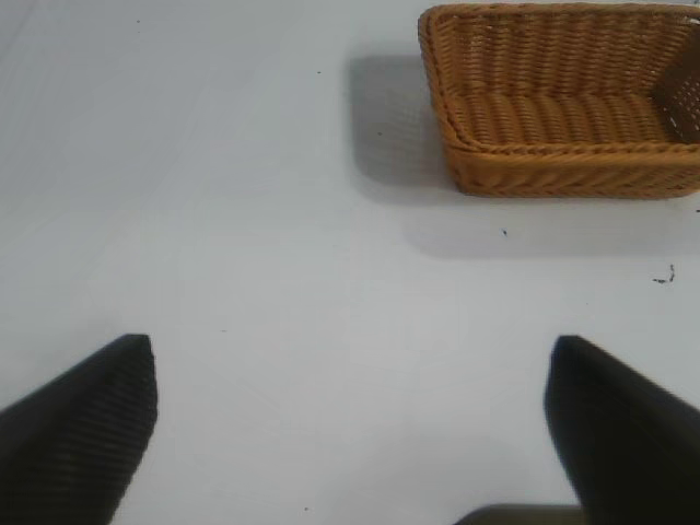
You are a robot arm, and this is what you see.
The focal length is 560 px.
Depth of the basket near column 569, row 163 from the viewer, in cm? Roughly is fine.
Approximately 38cm.
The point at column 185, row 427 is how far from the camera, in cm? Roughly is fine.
Approximately 32cm.
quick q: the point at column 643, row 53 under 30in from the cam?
Yes.
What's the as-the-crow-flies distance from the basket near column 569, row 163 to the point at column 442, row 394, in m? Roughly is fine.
Approximately 0.17m.
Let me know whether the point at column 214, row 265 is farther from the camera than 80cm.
No.
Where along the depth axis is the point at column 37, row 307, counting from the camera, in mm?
Approximately 358mm.
